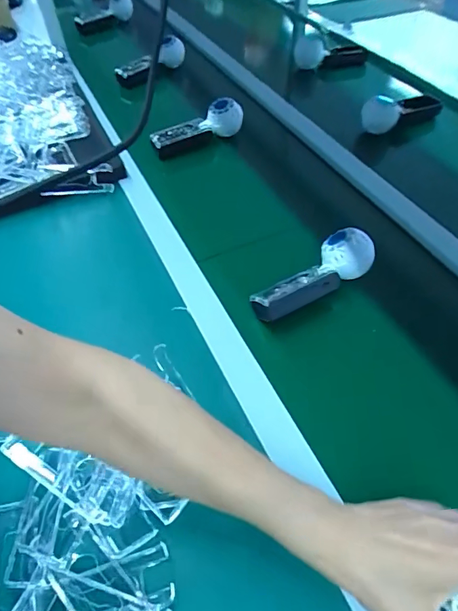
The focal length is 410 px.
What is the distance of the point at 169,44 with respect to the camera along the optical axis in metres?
0.945

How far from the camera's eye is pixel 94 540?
0.345 metres

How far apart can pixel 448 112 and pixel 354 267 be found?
0.473 meters

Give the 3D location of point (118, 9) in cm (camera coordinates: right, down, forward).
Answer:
(-32.5, -87.5, 120.5)

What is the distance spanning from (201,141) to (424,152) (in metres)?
0.452

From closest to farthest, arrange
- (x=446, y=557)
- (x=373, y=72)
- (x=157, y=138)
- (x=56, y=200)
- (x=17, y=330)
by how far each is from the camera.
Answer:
(x=17, y=330) → (x=446, y=557) → (x=56, y=200) → (x=157, y=138) → (x=373, y=72)

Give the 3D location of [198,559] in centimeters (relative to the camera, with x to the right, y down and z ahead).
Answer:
(-2.7, 21.9, 35.1)

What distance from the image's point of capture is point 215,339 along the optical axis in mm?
475

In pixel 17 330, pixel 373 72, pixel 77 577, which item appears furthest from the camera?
pixel 373 72

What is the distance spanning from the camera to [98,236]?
0.651 meters

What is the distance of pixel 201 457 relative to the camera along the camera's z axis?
25.8 centimetres

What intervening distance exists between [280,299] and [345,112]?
2.696ft

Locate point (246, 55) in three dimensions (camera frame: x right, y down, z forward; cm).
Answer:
(7.1, -102.7, 167.8)

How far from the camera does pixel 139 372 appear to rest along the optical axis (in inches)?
10.78

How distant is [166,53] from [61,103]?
11.93 inches

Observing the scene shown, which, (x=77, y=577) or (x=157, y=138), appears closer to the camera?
(x=77, y=577)

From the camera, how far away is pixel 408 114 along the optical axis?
0.719 metres

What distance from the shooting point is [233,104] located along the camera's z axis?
2.352 feet

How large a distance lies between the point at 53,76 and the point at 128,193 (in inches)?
16.12

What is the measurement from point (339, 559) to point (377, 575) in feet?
0.078

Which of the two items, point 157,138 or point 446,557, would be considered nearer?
point 446,557

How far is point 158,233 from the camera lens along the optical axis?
0.598 m

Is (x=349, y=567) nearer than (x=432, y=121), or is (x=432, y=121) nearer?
(x=349, y=567)
